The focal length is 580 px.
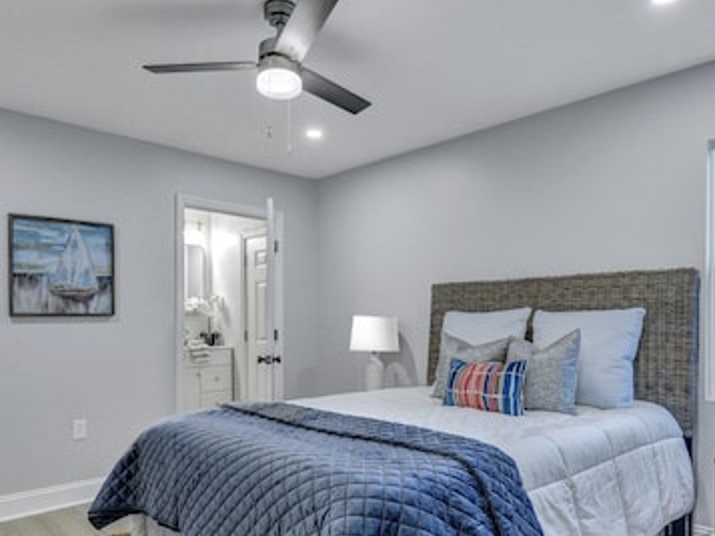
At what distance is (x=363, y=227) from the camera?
4.82 m

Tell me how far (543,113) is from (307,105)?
1.45m

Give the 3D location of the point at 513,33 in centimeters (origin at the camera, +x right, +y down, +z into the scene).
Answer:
(70, -104, 272)

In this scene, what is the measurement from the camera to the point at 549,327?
3185 millimetres

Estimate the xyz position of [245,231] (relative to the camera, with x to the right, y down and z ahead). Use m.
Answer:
(-1.05, -0.33, 5.43)

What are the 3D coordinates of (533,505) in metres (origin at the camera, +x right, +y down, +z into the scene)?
(0.56, 0.76, 1.78)

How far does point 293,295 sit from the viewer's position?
5.02 meters

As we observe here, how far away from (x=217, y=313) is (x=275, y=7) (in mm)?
4122

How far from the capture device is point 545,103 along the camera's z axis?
355 cm

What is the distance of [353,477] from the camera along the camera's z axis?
1543 mm

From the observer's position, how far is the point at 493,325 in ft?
11.3

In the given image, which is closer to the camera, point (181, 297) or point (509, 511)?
point (509, 511)

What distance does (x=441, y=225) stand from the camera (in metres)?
4.24

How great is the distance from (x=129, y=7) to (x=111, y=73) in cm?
70

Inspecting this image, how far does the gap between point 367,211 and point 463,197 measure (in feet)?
3.14

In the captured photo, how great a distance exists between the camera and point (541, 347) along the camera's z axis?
9.94 ft

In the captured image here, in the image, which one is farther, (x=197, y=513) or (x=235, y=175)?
(x=235, y=175)

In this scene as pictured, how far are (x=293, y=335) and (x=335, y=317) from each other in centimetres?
40

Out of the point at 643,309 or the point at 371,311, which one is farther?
the point at 371,311

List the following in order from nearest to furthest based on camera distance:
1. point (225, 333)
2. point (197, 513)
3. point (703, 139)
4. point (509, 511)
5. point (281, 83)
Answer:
point (509, 511) → point (197, 513) → point (281, 83) → point (703, 139) → point (225, 333)

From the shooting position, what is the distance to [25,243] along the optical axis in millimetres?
3576

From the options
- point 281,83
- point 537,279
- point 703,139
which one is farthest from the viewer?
point 537,279

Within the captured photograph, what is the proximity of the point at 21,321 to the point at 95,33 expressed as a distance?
1854 mm
